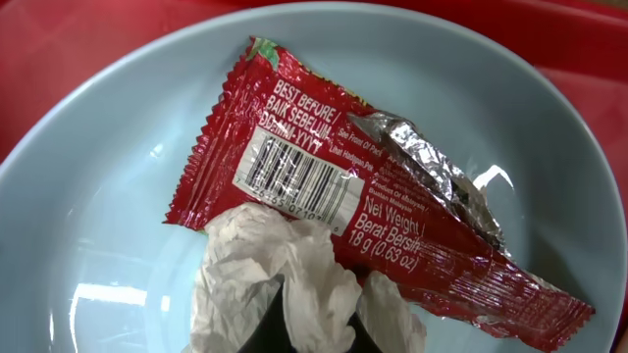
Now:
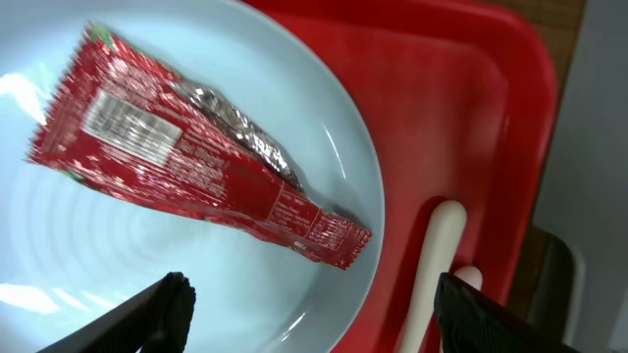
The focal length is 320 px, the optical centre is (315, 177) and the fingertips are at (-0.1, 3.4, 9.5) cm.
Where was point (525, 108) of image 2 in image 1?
out of view
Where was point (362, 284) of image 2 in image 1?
out of view
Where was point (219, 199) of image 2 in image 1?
[411, 276]
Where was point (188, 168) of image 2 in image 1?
[375, 237]
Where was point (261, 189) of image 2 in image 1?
[466, 260]
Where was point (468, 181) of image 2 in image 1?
out of view
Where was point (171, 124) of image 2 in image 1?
[350, 173]
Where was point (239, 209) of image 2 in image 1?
[434, 286]
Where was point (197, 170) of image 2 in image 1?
[387, 239]
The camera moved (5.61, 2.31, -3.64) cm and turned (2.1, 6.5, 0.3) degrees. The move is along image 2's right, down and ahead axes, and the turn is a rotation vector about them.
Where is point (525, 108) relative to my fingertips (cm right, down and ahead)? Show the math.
Same point in image 1: out of view, so can't triangulate
Estimated depth ~ 16.4 cm
Right of the camera ~ 10.9 cm
Down from the camera ~ -3.6 cm
From the fingertips = (right, down, depth) - fingertips = (10.9, -3.6, 16.4) - (-0.1, 3.4, 9.5) = (11.0, -7.0, 6.9) cm
If I closed now, would that point be between the fingertips? no
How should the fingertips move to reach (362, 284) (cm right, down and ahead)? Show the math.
Same point in image 1: out of view, so can't triangulate
Estimated depth ~ 15.7 cm
Right of the camera = (x - centre x) * depth / focal length = (362 - 315) * 15.7 / 320 = 2.3 cm
Down from the camera = (y - centre y) * depth / focal length = (284 - 177) * 15.7 / 320 = 5.2 cm
From the fingertips = (right, down, depth) - fingertips = (2.3, 5.2, 15.7) - (-0.1, 3.4, 9.5) = (2.4, 1.8, 6.2) cm
If I closed now, would that point be between the fingertips? no
